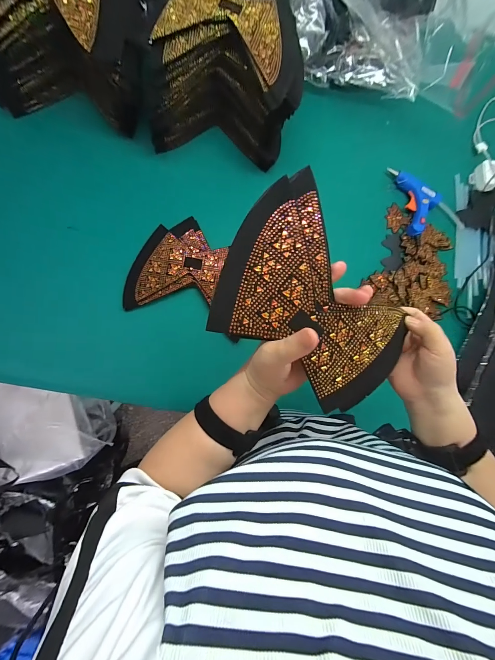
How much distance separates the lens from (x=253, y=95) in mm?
432

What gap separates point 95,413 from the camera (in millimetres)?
849

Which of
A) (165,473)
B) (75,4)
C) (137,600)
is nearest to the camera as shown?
(137,600)

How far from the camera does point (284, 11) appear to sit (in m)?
0.40

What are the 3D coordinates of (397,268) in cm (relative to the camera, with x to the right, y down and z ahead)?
(29.3, -12.0, 53.7)

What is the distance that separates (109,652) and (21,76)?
0.73 meters

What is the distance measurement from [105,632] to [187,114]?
0.64 metres

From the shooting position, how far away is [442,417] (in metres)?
0.30

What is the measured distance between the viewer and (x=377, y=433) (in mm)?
340

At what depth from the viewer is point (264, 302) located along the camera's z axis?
0.25 m

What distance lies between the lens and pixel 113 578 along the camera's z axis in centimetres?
18.3

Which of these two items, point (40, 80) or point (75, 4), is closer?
point (75, 4)

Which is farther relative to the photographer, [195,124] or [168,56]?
[195,124]

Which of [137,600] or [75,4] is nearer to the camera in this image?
[137,600]

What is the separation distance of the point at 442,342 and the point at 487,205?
18.33 inches

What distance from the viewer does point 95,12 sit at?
14.95 inches

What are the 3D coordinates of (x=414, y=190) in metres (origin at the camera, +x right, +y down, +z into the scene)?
(0.329, -0.275, 0.541)

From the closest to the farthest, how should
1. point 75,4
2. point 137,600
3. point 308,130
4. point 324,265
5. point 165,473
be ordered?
point 137,600 → point 324,265 → point 165,473 → point 75,4 → point 308,130

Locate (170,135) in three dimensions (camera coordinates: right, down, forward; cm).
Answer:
(-14.0, -35.3, 49.9)

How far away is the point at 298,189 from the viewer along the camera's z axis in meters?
0.26

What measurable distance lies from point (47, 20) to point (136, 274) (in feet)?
1.23

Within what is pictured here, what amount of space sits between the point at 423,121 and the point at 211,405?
0.77 m

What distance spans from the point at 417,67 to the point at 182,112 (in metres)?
0.45
